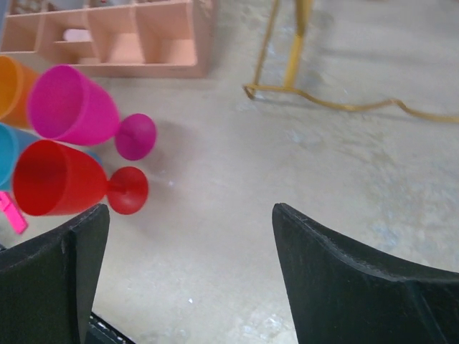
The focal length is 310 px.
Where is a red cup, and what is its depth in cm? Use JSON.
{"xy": [47, 179], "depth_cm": 37.6}
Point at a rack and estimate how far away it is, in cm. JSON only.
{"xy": [150, 41], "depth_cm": 45.8}
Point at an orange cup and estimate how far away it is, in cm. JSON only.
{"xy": [5, 79], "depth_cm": 40.6}
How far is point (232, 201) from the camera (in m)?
0.423
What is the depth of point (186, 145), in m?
0.457
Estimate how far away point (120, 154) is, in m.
0.493
